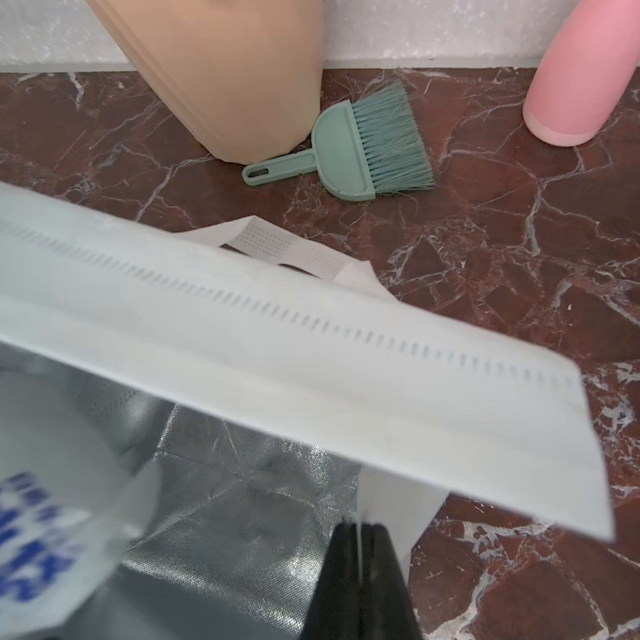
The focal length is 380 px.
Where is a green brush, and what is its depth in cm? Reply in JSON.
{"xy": [368, 159], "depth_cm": 40.4}
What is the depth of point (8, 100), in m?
0.47
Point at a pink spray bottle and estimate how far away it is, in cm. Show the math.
Position in the image: (593, 54)
Endpoints: (555, 38), (631, 76)
Size in pixels = sqrt((631 - 555)^2 + (76 - 38)^2) = 85 px
True size: about 7.4 cm
Depth = focal length * true size / size in pixels = 380 * 7.4 / 85 = 33.1 cm
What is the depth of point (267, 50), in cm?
29.9
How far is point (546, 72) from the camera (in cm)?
37.1
